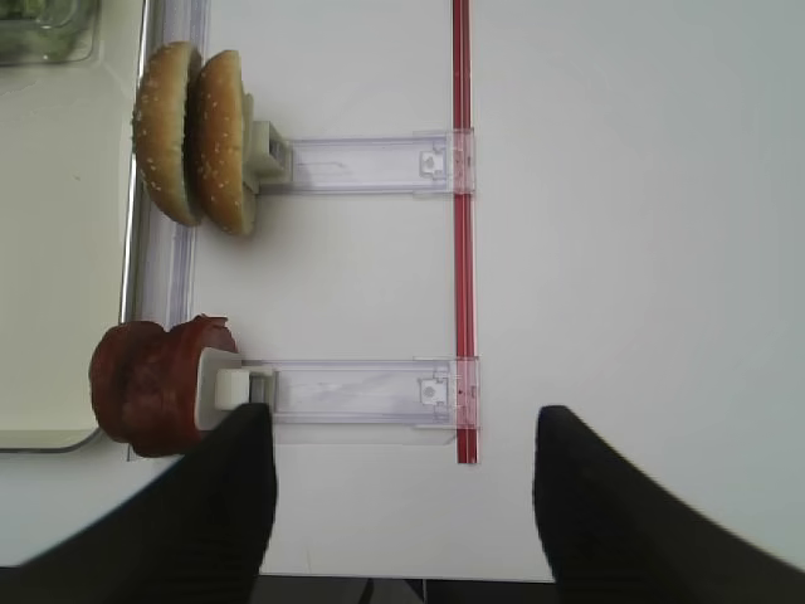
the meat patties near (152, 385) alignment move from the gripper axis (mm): 116 to the left and 75 down
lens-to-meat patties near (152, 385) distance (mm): 287
